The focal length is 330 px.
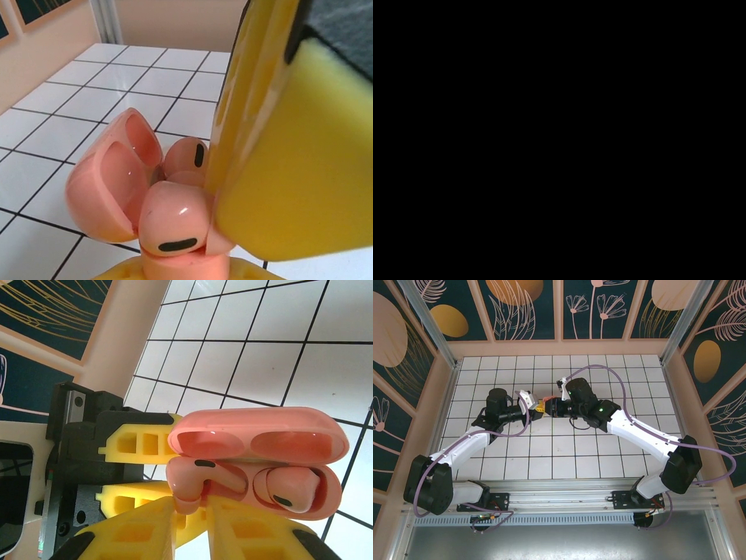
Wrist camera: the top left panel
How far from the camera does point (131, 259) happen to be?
87 mm

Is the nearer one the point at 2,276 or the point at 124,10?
the point at 2,276

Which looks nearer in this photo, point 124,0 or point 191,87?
point 191,87

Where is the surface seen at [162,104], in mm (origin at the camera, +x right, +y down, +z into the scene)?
(-43, -61, 567)

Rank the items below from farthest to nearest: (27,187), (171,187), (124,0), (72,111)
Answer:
(124,0)
(72,111)
(27,187)
(171,187)

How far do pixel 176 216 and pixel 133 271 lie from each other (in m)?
0.02

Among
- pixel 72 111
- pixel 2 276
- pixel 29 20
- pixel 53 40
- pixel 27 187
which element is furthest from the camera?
pixel 53 40

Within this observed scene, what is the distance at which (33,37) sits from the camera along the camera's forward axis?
0.63m

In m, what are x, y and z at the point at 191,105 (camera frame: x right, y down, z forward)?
(0.008, -0.059, 0.557)

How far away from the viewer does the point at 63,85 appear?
0.65 metres

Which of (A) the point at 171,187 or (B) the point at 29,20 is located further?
(B) the point at 29,20

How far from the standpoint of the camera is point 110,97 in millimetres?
600

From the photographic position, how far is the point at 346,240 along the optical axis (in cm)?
5.2

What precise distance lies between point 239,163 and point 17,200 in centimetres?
43.2

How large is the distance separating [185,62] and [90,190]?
63.5 centimetres

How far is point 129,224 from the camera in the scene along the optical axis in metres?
0.08

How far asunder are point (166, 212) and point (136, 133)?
43 millimetres

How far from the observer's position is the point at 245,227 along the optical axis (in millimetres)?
60

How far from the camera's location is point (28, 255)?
34.6 cm

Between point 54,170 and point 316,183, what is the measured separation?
455 mm

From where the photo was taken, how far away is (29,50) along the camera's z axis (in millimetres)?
629

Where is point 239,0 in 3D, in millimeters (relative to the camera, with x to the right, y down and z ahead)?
(110, -289, 699)

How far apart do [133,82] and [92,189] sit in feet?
1.91
